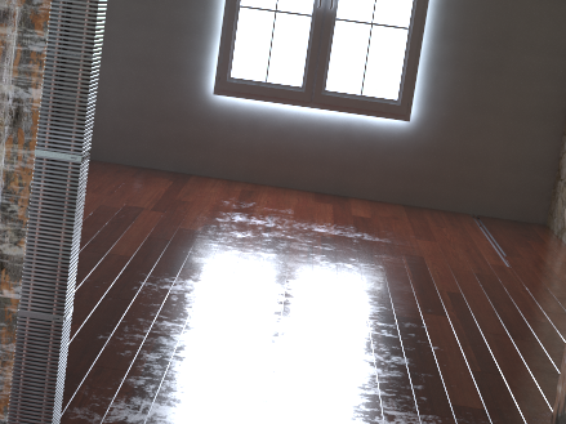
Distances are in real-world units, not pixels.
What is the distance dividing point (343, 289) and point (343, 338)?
3.07ft

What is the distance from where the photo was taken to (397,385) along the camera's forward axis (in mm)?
4806

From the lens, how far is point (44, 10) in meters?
2.64

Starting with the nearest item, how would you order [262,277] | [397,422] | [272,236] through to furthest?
1. [397,422]
2. [262,277]
3. [272,236]

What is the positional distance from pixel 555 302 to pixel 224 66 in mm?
3527

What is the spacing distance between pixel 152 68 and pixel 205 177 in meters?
0.98

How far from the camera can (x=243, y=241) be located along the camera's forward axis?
711cm

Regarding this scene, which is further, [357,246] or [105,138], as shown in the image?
[105,138]

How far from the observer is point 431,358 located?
17.2 ft

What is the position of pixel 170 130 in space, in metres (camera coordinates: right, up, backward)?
(-0.92, 0.67, -9.30)

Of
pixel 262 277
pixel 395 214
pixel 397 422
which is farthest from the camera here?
pixel 395 214

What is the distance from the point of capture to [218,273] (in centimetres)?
622

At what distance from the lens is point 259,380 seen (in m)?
4.61

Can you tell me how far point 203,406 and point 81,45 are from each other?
6.47ft

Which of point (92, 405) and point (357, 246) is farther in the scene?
point (357, 246)

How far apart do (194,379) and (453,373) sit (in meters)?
1.24

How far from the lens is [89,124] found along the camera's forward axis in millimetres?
2701

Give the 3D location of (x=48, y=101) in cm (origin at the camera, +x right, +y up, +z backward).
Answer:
(-56, 26, -267)

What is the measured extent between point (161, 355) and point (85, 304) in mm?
704

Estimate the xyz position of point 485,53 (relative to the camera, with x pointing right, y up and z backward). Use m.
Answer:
(1.59, 1.26, -9.10)

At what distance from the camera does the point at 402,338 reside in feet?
18.1

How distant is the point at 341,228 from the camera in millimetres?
7966

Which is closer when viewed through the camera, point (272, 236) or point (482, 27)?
point (272, 236)
